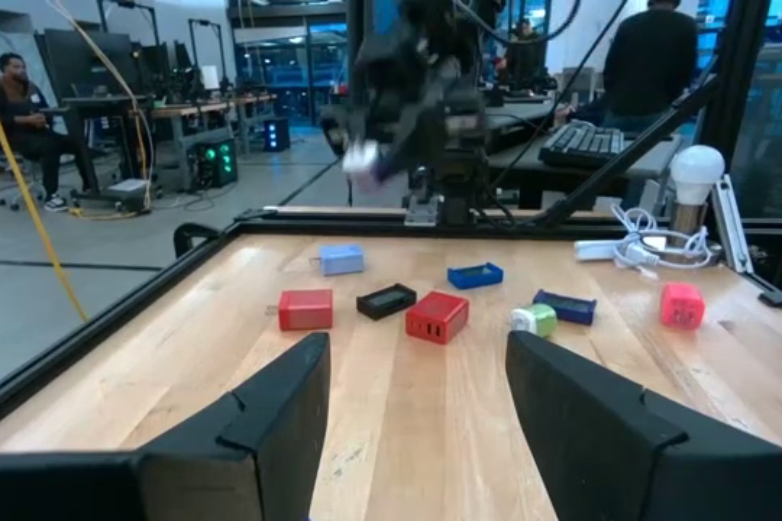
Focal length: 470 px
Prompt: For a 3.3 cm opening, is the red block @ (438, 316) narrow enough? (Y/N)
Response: N.

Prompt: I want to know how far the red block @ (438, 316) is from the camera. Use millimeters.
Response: 462 mm.

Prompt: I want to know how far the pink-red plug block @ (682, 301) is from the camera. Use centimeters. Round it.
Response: 47 cm.

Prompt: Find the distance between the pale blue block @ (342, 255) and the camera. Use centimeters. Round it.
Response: 63 cm.

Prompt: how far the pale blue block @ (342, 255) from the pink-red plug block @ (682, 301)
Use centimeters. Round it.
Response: 39 cm.

